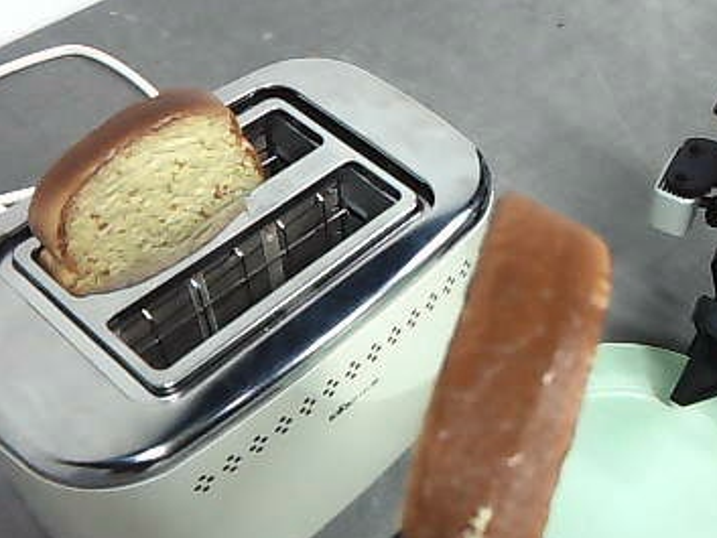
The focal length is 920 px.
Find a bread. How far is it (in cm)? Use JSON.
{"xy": [159, 177], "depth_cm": 40.5}
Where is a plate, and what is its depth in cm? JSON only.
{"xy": [683, 512], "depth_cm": 54.5}
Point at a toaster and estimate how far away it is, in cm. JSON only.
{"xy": [187, 421], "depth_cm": 35.5}
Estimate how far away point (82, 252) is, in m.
0.40
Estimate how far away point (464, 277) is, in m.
0.46
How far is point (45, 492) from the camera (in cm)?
36.2
